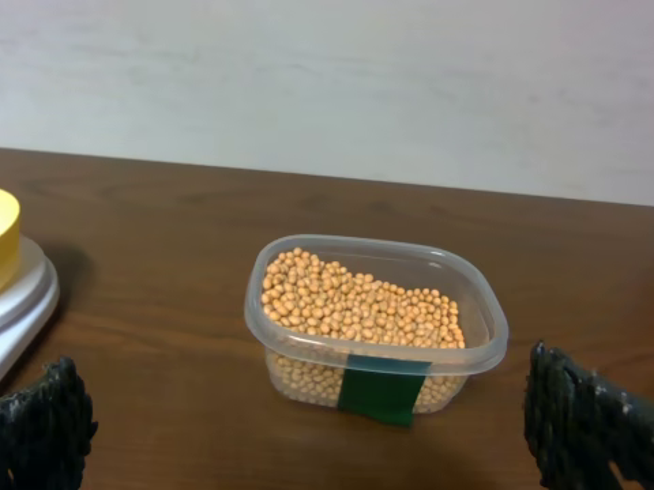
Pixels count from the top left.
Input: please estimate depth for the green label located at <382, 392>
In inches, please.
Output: 10.7 in.
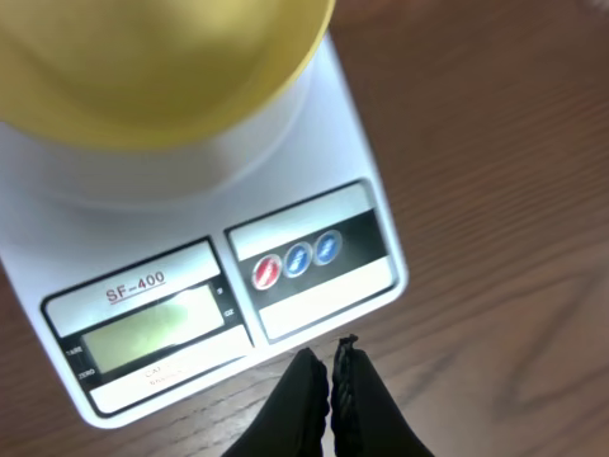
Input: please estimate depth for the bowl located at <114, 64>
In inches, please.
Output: 5.9 in.
